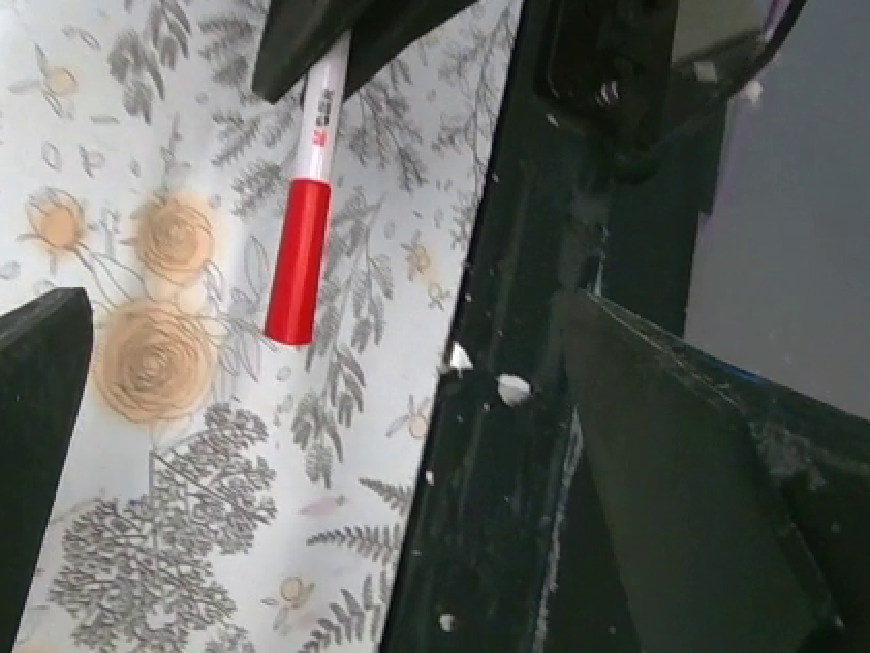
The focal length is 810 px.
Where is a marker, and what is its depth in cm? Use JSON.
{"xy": [294, 296], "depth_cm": 20.1}
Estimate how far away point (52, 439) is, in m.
0.134
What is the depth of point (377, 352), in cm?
30.4
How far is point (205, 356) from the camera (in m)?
0.275
